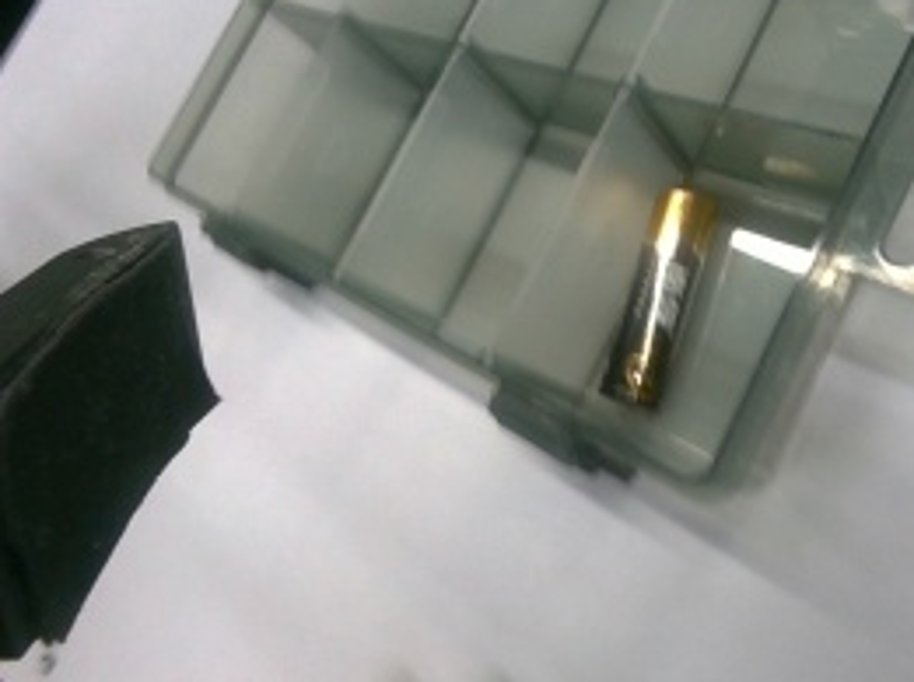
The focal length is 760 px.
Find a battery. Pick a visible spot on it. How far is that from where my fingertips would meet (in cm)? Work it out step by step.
Where the fingertips would meet: pixel (573, 306), depth ≈ 11.2 cm
Battery: pixel (656, 295), depth ≈ 16.5 cm
Ahead = object depth - fingertip depth = 16.5 - 11.2 = 5.3 cm
Right of the fingertips ≈ 2.2 cm
Down from the fingertips ≈ 0.1 cm
Distance = sqrt(ahead^2 + right^2 + down^2) = sqrt(5.3^2 + 2.2^2 + 0.1^2) = 5.7 cm
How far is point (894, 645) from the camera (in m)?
0.14
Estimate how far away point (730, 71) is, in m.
0.18
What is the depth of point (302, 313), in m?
0.24
